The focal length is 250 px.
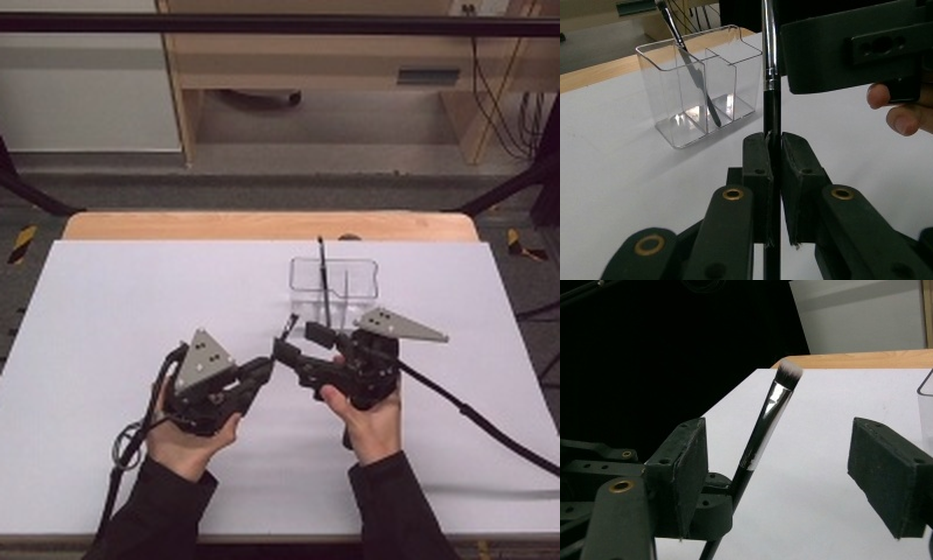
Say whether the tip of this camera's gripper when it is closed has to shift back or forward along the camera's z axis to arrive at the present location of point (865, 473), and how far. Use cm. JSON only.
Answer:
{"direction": "back", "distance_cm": 2.3}

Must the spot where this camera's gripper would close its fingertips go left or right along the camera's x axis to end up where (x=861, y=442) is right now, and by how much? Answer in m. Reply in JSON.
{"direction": "right", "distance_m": 0.029}

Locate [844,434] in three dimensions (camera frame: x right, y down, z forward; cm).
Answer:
(12.8, 1.9, 32.5)

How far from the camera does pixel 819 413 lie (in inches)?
15.09

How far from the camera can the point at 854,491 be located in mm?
254

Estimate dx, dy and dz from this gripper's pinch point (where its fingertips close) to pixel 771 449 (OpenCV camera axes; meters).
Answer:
(0.023, 0.037, 0.255)

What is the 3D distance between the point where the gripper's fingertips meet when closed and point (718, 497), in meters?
0.04

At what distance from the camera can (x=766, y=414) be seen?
9.9 centimetres

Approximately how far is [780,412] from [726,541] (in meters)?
0.23

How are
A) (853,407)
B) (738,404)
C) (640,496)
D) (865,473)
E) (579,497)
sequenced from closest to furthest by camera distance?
1. (640,496)
2. (865,473)
3. (579,497)
4. (853,407)
5. (738,404)

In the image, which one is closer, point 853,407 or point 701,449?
point 701,449

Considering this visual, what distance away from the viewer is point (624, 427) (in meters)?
1.18

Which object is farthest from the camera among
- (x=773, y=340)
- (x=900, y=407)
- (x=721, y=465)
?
(x=773, y=340)

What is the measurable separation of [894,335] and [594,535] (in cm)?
162.4

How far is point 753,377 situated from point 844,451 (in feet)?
1.17

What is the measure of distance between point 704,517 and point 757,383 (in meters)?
0.48

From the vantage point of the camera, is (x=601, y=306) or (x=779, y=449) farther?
(x=601, y=306)

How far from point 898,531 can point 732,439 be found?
0.37 metres

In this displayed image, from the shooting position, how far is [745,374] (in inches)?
64.64

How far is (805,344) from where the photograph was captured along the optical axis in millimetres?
1552

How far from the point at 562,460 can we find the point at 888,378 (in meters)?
0.40

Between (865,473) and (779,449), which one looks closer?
(865,473)

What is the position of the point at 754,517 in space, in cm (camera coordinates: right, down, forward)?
(0.9, 11.0, 28.5)

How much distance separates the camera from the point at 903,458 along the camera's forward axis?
69 mm

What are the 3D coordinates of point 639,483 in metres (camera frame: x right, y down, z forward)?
(-0.028, 0.017, 0.068)

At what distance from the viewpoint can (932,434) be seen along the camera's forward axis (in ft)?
0.63

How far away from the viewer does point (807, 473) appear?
11.86 inches
